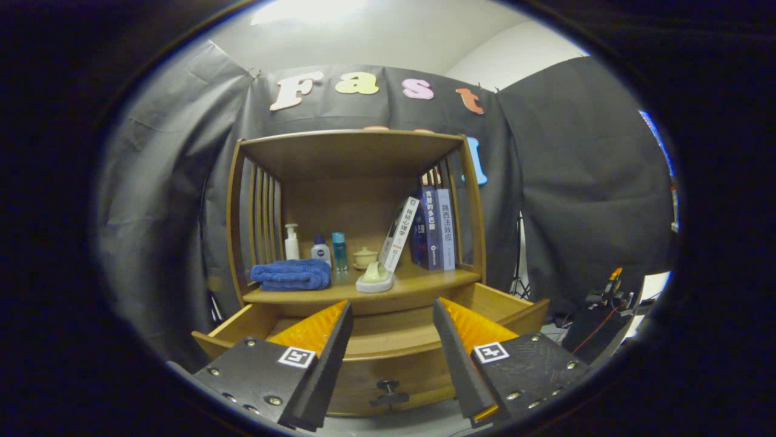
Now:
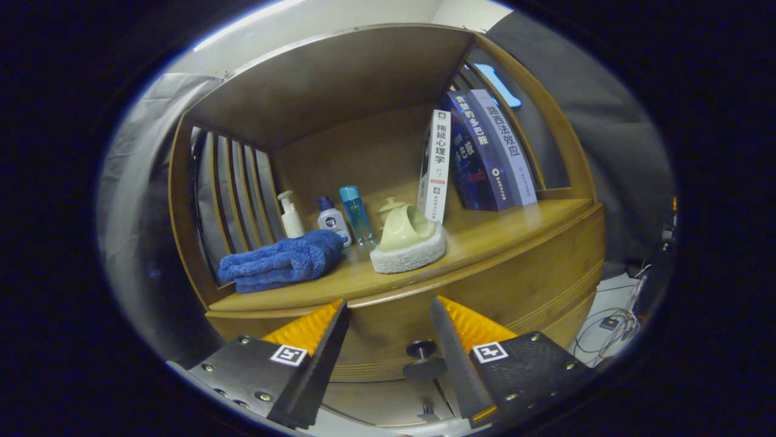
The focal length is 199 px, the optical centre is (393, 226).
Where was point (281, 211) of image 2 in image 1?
[285, 236]
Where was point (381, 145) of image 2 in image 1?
[366, 204]
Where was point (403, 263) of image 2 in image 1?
[371, 289]
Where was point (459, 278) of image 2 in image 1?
[393, 299]
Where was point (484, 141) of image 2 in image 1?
[432, 227]
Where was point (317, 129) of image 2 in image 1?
[325, 178]
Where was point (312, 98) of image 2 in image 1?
[333, 162]
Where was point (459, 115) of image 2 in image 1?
[423, 206]
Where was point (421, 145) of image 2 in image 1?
[393, 213]
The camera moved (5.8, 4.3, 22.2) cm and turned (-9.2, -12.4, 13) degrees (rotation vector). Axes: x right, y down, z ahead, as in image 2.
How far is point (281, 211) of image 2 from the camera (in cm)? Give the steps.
In image 1: (285, 236)
Lens distortion: too large to triangulate
Depth by eye: about 46.8 cm
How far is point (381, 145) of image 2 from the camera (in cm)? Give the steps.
In image 1: (366, 204)
Lens distortion: too large to triangulate
Depth by eye: about 48.6 cm
